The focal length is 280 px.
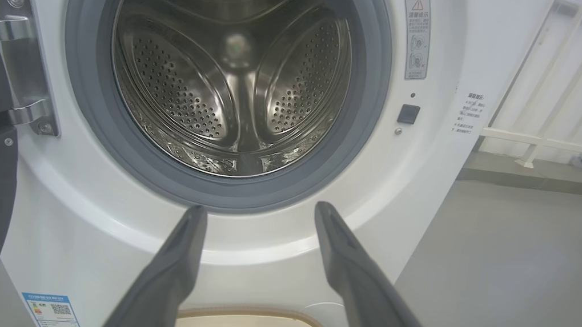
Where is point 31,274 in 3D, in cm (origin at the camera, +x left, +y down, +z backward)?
(35.9, 15.3, -34.2)

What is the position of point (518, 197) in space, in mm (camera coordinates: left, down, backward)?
(-1066, 162, -1355)

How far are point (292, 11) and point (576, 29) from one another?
1.47m

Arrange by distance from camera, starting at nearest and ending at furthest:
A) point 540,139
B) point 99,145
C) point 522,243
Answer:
point 99,145 → point 522,243 → point 540,139

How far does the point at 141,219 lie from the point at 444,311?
0.71m

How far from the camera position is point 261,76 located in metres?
0.63

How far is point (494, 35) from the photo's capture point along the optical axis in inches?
11.77

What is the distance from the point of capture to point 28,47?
0.24 meters

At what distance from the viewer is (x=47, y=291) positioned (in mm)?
361

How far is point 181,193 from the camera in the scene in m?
0.35

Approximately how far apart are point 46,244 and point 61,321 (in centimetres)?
17.5

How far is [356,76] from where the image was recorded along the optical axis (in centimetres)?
32.7

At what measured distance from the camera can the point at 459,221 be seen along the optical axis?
106.1cm

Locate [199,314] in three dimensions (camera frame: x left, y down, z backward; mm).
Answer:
(137, 228, -398)

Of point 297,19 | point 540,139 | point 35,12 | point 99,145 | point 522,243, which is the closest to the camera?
point 35,12

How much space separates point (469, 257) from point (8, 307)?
117.0 cm

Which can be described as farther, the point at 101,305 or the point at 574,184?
the point at 574,184

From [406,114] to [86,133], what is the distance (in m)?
0.36

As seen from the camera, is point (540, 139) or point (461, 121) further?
point (540, 139)

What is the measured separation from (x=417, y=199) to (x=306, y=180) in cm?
15.4

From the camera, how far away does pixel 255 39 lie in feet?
1.95

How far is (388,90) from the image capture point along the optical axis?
13.03 inches

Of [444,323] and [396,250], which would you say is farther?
[444,323]
